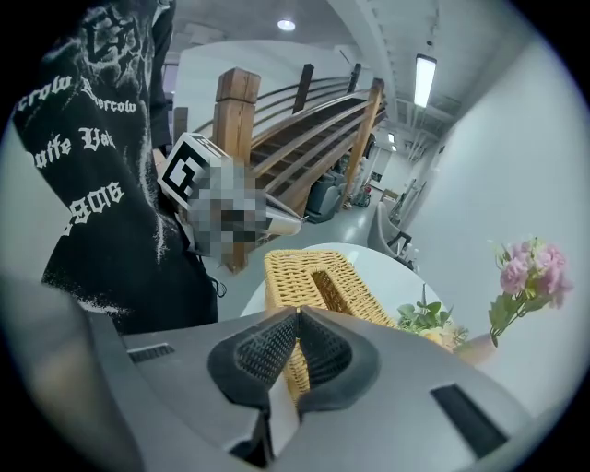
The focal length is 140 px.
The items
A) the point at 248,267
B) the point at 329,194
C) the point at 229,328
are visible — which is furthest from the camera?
the point at 329,194

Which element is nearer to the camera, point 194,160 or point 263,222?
point 194,160

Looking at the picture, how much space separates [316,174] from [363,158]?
4.982 feet

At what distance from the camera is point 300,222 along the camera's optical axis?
0.206m

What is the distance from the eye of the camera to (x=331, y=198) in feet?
6.297

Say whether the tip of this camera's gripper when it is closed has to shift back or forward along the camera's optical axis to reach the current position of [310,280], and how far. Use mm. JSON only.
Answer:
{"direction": "forward", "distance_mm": 64}

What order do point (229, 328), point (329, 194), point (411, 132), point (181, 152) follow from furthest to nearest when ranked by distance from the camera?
point (411, 132), point (329, 194), point (181, 152), point (229, 328)

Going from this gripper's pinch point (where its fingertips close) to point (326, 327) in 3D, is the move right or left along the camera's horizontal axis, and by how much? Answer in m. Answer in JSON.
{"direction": "right", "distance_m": 0.022}

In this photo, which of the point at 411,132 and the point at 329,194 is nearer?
the point at 329,194

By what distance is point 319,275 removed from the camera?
191 millimetres

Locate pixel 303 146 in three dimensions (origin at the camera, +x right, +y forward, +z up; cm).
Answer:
(6.4, 183.8, 135.8)

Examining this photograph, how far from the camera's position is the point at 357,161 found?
2018 millimetres

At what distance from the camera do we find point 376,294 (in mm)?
302

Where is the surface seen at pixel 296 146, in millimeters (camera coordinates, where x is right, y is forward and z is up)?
(-23, 959, 709)

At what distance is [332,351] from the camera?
6.5cm

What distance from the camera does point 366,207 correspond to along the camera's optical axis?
3.325 meters

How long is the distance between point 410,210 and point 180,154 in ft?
10.623

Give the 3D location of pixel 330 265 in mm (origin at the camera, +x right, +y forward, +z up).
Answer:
(45, 199, -40)

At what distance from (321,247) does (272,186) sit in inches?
31.82

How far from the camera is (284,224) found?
0.190 m

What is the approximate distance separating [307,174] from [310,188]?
0.222m

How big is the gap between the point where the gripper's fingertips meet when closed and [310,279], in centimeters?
6.9

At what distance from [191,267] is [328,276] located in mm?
208

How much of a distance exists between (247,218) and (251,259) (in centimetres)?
123.1

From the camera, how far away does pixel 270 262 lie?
7.00 inches

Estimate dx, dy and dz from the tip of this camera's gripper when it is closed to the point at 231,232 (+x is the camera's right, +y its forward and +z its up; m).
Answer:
(-0.077, 0.058, 0.060)

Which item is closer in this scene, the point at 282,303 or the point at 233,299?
the point at 282,303
